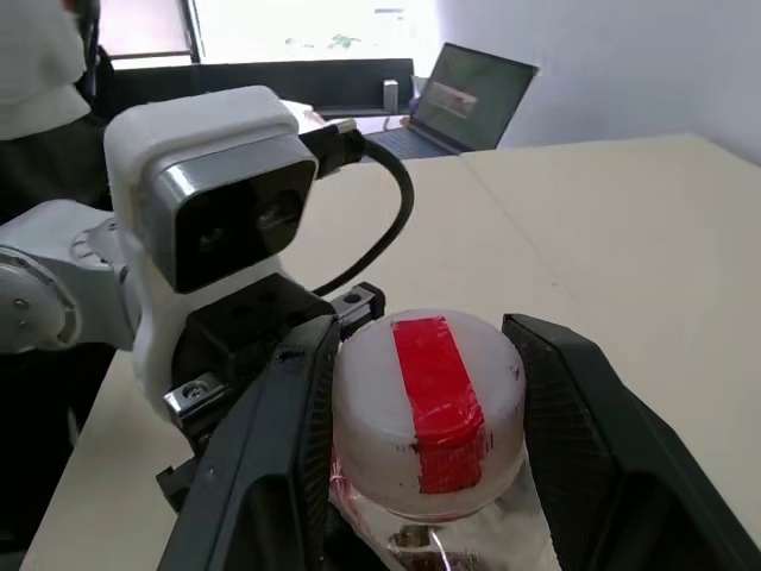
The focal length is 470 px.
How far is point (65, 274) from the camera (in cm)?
18.9
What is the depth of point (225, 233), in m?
0.119
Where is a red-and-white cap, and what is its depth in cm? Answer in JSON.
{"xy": [428, 412], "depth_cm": 8.0}
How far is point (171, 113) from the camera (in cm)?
11.0
